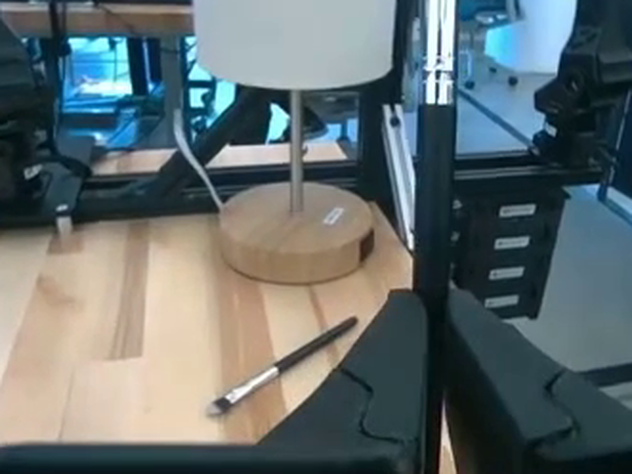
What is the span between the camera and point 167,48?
1.86 m

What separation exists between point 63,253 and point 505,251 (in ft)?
1.59

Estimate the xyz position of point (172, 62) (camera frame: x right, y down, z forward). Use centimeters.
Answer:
(-42.5, -52.6, 189.0)

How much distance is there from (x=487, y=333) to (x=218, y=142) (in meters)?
0.57

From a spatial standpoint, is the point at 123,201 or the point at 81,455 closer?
the point at 81,455

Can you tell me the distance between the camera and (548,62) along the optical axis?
3777 mm

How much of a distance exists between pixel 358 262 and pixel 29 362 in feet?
0.87

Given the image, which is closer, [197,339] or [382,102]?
[197,339]

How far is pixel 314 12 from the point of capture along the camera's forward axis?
16.98 inches

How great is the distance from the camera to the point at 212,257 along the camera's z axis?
581mm

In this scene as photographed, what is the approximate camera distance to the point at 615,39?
647 mm

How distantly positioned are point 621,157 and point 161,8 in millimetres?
1984

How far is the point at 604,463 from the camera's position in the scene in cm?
4.5

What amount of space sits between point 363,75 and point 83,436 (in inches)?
12.23

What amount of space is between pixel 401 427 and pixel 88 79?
3607mm

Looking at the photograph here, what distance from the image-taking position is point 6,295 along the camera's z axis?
529mm

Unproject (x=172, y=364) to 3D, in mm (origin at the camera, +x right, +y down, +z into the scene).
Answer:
(-99, 89, 452)

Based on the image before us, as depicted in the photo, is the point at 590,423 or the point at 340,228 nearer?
the point at 590,423

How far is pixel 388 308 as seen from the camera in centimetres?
9.7

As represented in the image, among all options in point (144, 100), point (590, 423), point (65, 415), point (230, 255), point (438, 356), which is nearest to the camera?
point (590, 423)

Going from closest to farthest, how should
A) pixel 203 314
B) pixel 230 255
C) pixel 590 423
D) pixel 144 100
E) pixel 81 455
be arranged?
1. pixel 81 455
2. pixel 590 423
3. pixel 203 314
4. pixel 230 255
5. pixel 144 100

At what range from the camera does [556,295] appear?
2.06 meters

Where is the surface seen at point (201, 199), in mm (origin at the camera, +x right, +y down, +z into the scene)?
(-115, -39, 649)
